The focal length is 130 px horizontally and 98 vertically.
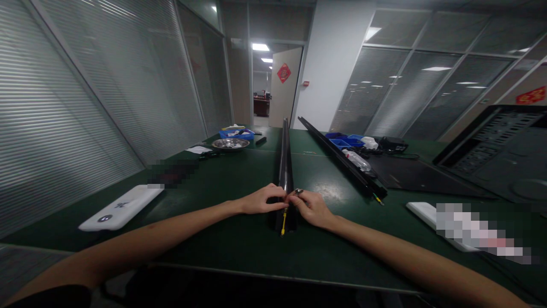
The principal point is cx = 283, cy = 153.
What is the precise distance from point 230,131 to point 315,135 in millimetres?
644

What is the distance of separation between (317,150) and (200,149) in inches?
26.36

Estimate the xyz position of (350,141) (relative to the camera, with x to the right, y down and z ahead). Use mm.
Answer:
(476, -112, 942)

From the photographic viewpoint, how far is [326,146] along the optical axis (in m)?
0.866

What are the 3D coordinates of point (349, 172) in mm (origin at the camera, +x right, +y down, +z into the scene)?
(294, 113, 592)

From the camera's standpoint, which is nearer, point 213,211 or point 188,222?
point 188,222

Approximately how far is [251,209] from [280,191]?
9.1 centimetres

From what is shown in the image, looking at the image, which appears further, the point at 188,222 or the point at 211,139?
the point at 211,139

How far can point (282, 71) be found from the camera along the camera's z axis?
2838mm

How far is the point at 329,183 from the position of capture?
525 millimetres

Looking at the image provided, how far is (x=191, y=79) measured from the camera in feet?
5.881

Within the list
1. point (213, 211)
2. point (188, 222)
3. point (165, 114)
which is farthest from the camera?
point (165, 114)

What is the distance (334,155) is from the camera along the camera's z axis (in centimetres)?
73.4

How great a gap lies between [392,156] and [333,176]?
592mm

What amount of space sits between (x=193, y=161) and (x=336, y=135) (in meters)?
0.948

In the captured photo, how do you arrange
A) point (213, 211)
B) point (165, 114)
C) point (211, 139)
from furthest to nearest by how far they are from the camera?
1. point (165, 114)
2. point (211, 139)
3. point (213, 211)

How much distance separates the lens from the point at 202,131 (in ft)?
7.511

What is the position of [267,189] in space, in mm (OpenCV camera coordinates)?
(-43, 131, 361)

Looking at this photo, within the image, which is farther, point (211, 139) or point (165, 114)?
point (165, 114)

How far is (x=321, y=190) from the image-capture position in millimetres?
470

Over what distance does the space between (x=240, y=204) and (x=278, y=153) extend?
0.435 m

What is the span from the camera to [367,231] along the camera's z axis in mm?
287

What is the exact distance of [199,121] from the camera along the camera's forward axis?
218.1 centimetres
